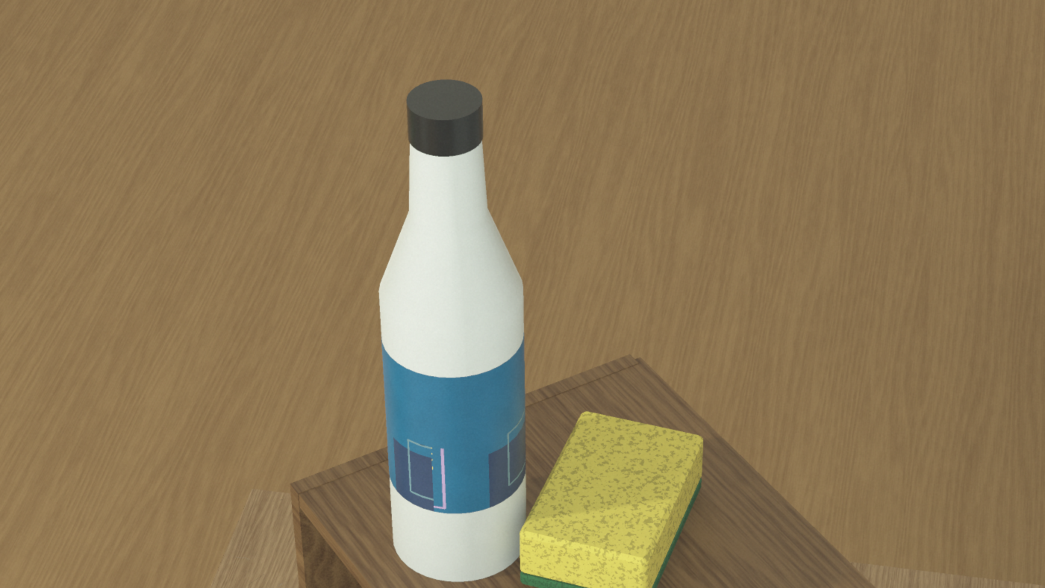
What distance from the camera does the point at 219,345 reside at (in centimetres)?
348.4

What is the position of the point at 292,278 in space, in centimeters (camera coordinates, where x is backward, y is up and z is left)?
(-360.8, 2.2, 33.7)

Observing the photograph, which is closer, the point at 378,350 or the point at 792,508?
the point at 792,508

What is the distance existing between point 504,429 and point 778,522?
148mm

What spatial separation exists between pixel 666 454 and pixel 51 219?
9.020ft

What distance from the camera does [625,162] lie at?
151.30 inches

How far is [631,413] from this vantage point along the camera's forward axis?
1.176 meters

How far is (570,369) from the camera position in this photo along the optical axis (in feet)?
11.254

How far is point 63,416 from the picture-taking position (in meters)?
3.362

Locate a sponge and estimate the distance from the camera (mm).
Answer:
(611, 506), 1077 mm

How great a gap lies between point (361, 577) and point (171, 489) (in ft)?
7.171

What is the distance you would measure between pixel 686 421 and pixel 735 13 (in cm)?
309.2

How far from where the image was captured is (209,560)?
3.128m

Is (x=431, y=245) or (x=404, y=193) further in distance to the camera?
(x=404, y=193)

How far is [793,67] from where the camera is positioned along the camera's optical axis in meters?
4.062

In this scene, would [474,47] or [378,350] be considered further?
[474,47]

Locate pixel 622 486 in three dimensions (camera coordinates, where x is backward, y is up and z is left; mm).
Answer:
(-1088, -85, -44)

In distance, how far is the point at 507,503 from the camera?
42.12 inches
